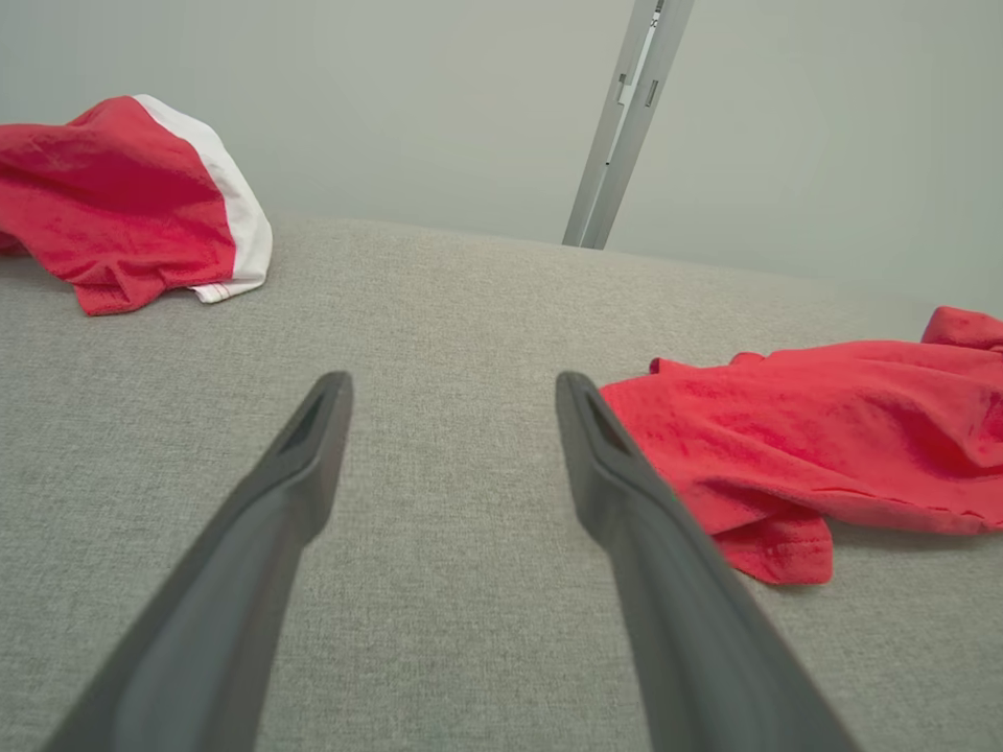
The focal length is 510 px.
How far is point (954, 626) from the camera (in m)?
0.216
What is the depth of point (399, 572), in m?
0.196
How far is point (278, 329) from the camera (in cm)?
29.8
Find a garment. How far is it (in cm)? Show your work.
Pixel: (110, 191)
Edges: (62, 125), (82, 308)
Size in pixels = sqrt((82 - 62)^2 + (308 - 125)^2) = 184 px
Actual size: about 10.5 cm
Depth = focal length * actual size / size in pixels = 510 * 10.5 / 184 = 29.1 cm
